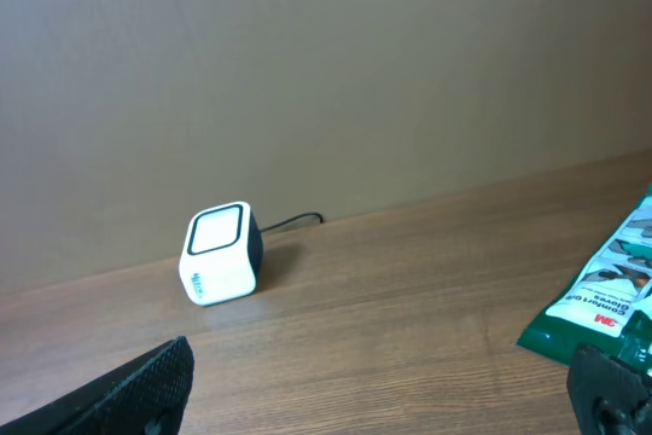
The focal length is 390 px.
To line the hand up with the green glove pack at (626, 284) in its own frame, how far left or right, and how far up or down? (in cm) 20.9 centimetres to the right; 12.1 centimetres down
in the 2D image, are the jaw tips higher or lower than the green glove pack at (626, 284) lower
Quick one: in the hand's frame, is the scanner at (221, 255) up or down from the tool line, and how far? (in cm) 17.0 centimetres down
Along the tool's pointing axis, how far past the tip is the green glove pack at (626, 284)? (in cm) 20.9 centimetres
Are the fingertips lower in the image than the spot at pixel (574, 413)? no
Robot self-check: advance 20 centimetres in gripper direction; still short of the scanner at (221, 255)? yes
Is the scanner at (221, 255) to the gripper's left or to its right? left
